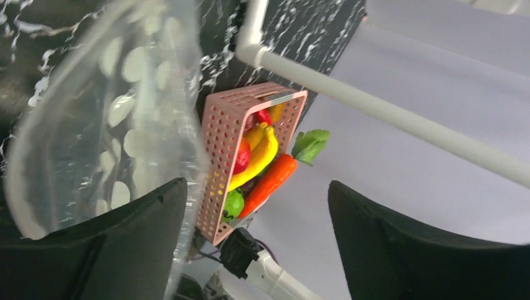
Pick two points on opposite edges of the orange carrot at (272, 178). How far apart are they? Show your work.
Real span ~ 17.2 cm
Edge pixels: (238, 217), (292, 157)
Span in the image = sqrt((292 - 238)**2 + (217 - 157)**2) = 81 px
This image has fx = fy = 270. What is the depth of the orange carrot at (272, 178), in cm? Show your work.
Depth = focal length * real span / span in the image = 270 * 17.2 / 81 = 57.3 cm
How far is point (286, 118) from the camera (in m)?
0.57
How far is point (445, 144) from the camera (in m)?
0.30
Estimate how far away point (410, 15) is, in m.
0.79
